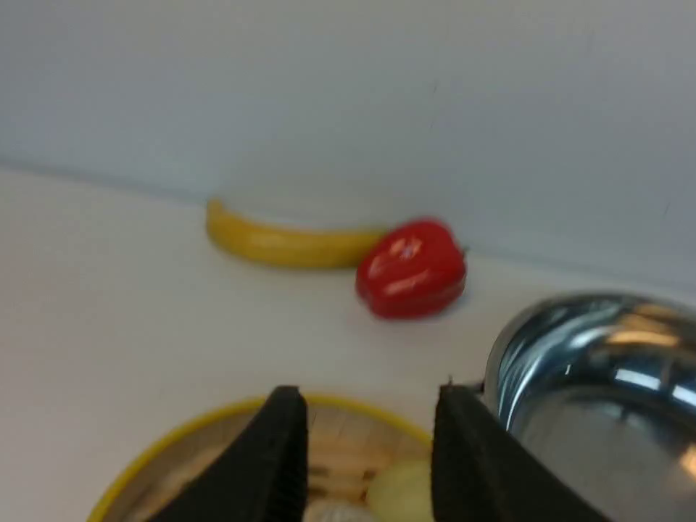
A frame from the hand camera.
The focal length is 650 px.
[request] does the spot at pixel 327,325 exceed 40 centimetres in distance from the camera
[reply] Yes.
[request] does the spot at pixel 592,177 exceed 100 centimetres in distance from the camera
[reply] No.
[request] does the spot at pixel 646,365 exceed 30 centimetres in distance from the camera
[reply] Yes.
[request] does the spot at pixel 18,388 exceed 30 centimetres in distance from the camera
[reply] Yes.
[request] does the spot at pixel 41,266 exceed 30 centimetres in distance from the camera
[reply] Yes.
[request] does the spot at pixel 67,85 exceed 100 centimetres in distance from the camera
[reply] No.
